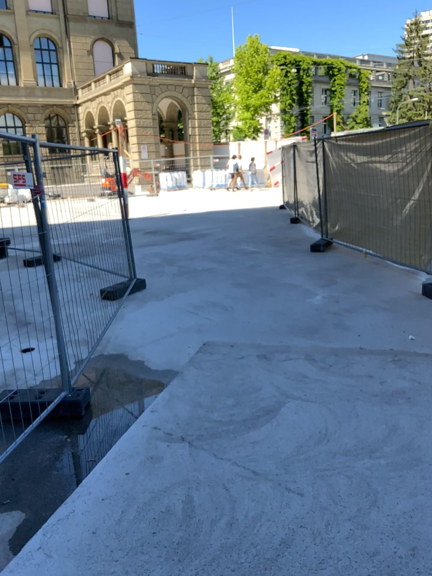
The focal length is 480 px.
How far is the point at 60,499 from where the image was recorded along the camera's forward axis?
264 cm

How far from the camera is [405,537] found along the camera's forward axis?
202 centimetres

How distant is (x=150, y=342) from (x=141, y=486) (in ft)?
7.96

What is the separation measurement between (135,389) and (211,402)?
0.82m

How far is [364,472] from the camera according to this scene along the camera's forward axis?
8.20ft

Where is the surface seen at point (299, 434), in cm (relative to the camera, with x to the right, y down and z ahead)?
(50, 89, 291)

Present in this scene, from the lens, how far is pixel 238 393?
3.54 metres

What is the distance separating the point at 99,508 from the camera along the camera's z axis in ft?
7.56

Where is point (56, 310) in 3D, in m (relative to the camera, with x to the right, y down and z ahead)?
(-1.14, 0.17, 3.43)

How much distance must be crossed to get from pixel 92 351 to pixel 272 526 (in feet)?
9.75

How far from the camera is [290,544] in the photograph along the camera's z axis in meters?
2.00

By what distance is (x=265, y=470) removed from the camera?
256 cm

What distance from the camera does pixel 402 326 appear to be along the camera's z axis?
4762 millimetres

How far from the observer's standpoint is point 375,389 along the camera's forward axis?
137 inches

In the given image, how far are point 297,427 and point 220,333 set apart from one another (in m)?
2.01

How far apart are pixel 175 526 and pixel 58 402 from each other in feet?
5.66

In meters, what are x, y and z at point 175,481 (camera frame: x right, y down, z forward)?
(-0.21, 1.00, 2.48)
